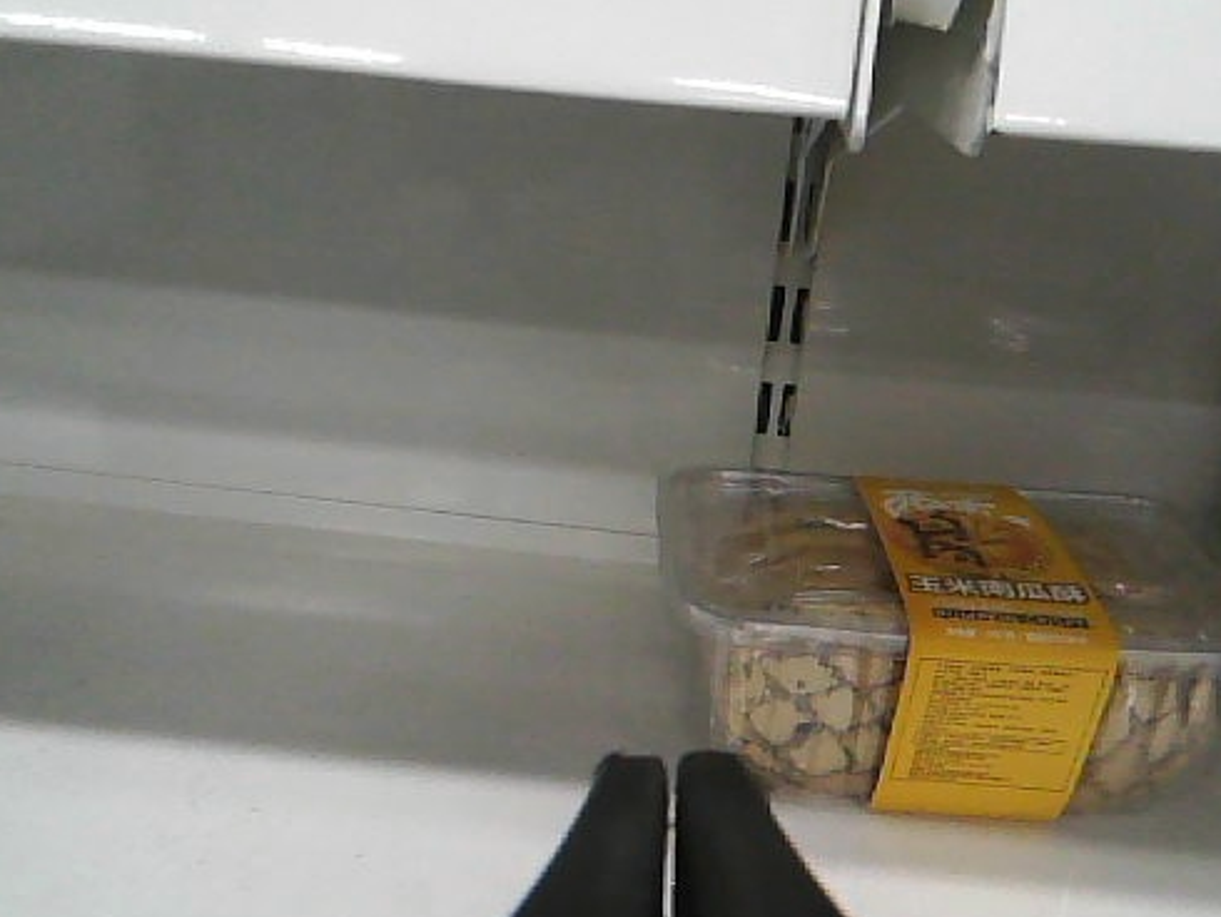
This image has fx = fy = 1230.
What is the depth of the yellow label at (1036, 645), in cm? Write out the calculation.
Real size ≈ 7.3 cm
Edge pixels: (907, 651), (1121, 642)
Size in pixels = √((1121 - 907)² + (651 - 642)²) = 214 px
Distance = focal length · real size / size in pixels = 1230 · 7.3 / 214 = 42.0 cm
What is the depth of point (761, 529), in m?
0.51
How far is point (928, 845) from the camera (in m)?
0.46
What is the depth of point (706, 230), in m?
0.59
